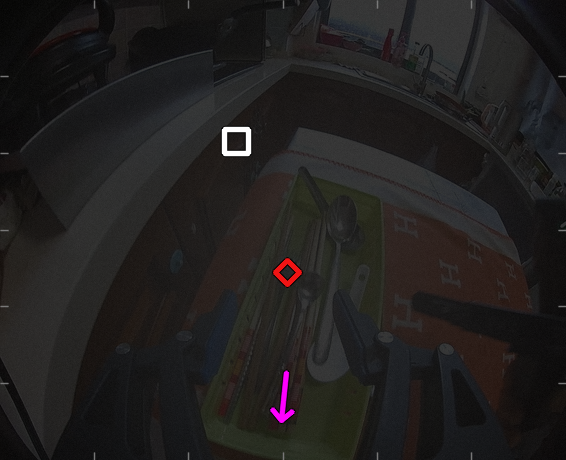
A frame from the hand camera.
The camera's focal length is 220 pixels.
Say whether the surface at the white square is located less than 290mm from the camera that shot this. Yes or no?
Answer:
No
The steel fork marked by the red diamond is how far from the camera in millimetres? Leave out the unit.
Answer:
216
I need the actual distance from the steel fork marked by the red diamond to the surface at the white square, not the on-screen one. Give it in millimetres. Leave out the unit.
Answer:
369
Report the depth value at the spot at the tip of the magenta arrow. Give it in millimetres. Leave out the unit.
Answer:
140
